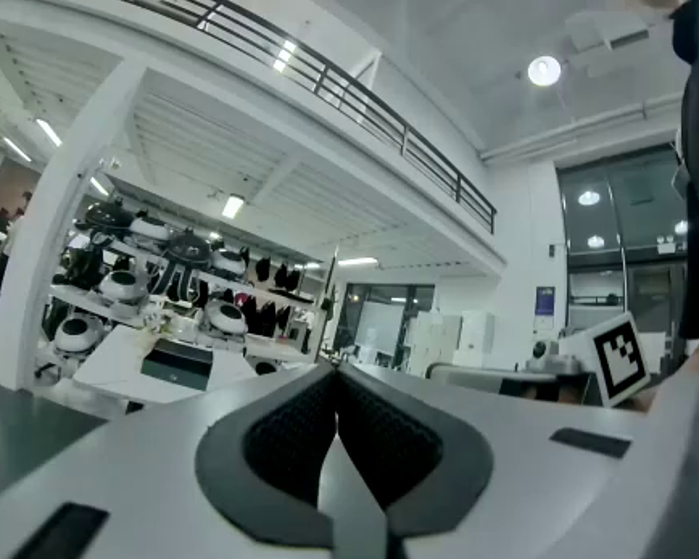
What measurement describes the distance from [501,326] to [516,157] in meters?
3.027

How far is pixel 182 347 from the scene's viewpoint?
86.6 centimetres

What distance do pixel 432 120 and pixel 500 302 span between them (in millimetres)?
3109

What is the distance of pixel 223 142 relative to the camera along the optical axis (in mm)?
2152

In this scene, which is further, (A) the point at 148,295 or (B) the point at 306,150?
(B) the point at 306,150

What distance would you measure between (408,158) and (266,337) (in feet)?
8.621

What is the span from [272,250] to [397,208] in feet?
4.226

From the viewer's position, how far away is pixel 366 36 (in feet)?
7.955

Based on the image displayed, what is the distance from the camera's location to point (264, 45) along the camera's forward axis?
1.619 metres

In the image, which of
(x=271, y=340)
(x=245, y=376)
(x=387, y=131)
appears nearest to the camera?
(x=245, y=376)

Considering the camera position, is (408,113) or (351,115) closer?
(351,115)

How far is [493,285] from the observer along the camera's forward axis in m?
3.744

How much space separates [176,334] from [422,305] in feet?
15.131

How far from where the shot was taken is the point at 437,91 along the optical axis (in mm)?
3141

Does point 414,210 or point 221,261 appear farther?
point 414,210

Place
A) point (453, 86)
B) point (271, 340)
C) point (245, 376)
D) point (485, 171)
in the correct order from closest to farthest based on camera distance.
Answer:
point (245, 376)
point (271, 340)
point (453, 86)
point (485, 171)

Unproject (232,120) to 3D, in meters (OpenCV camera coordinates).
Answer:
(-0.898, -1.219, 1.513)

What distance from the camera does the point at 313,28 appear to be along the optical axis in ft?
8.384

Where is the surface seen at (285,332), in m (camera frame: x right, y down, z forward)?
(-0.595, 0.511, 2.255)

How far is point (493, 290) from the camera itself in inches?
146.16

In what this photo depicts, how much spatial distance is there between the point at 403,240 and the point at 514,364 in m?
2.494

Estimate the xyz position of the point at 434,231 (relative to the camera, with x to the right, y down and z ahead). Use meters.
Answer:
(0.964, -0.534, 2.659)

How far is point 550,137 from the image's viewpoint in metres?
3.015
